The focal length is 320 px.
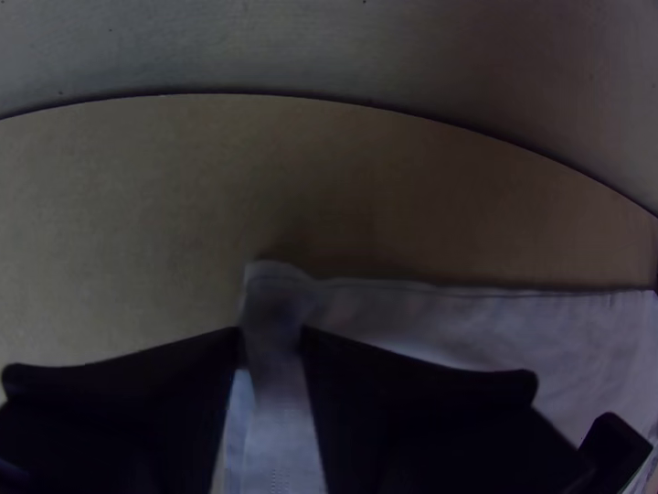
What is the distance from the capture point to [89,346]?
100 mm

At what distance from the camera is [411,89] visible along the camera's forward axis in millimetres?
157

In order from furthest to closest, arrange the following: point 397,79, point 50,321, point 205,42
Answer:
point 397,79 → point 205,42 → point 50,321

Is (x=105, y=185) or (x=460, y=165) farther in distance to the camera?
(x=460, y=165)

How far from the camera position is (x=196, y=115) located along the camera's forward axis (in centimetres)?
13.1

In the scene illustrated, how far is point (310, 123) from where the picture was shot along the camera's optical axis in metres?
0.14

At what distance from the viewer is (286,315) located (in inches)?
4.52

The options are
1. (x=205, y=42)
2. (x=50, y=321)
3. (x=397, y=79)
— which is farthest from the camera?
(x=397, y=79)

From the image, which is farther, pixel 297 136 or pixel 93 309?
pixel 297 136

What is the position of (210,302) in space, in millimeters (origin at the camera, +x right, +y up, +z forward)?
(-46, -22, 116)

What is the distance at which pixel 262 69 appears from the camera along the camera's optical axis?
14.5cm

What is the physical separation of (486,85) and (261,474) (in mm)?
217

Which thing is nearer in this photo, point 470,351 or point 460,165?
point 470,351

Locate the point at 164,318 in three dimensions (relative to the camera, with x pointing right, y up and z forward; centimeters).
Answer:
(-6.4, -2.9, 11.1)

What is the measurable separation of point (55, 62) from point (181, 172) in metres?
0.11

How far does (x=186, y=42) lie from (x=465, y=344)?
194 millimetres

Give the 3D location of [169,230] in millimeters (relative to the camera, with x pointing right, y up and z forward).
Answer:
(-65, 7, 118)

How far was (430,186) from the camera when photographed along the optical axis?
0.486 ft

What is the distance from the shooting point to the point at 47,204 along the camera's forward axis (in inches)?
4.22

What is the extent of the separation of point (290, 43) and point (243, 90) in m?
0.04

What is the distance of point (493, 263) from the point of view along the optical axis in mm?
149

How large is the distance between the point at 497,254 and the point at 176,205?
158 millimetres

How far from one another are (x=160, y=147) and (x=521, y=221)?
0.20 m
